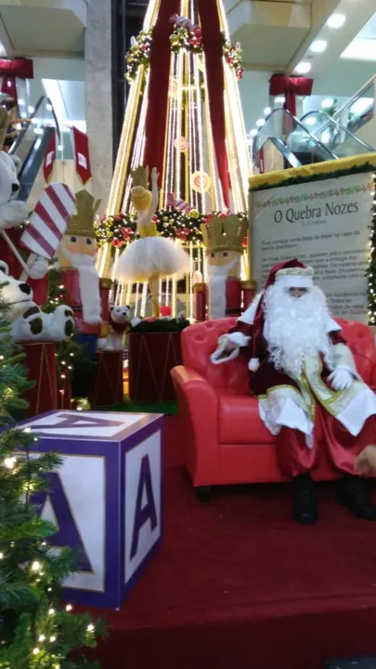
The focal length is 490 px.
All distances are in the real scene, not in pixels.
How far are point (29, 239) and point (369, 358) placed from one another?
221 centimetres

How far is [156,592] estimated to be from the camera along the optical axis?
169 centimetres

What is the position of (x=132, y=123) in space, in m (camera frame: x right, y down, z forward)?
(-0.79, -3.00, 6.97)

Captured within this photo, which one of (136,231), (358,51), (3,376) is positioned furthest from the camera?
(358,51)

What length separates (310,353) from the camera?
257cm

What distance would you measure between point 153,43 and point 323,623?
712cm

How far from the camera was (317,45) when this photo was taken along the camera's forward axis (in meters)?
10.6

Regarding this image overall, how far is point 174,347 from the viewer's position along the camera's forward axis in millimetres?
4828

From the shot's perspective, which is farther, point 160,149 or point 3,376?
point 160,149

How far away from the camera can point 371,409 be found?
2295mm

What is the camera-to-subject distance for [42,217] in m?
3.12

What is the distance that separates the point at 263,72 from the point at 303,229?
27.8 ft

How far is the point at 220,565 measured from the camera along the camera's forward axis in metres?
1.89

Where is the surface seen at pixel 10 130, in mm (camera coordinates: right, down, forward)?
(-1837, -2111, 5074)

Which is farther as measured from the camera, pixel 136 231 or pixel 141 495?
pixel 136 231

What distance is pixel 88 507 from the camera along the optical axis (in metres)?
1.57

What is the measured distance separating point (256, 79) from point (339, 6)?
3733 mm

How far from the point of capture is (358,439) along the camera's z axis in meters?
2.35

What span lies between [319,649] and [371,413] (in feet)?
3.48

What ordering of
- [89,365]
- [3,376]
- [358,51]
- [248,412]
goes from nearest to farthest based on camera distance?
[3,376] → [248,412] → [89,365] → [358,51]

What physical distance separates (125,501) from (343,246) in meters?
4.31

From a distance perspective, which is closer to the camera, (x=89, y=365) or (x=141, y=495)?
(x=141, y=495)

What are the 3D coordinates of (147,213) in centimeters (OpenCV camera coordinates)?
(-45, -134, 541)
